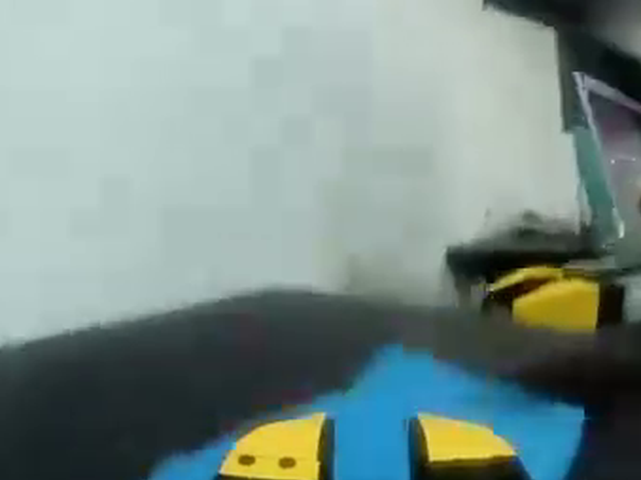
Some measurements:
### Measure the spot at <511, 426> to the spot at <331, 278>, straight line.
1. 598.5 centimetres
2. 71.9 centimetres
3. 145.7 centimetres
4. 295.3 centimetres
2

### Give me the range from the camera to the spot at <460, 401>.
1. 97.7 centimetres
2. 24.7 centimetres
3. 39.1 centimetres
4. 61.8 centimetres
2

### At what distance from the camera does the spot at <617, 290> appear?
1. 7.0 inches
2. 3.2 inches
1

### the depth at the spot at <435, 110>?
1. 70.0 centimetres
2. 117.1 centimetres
2

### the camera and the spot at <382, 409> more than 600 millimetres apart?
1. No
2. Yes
1

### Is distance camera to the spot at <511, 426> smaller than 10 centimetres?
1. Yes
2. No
2

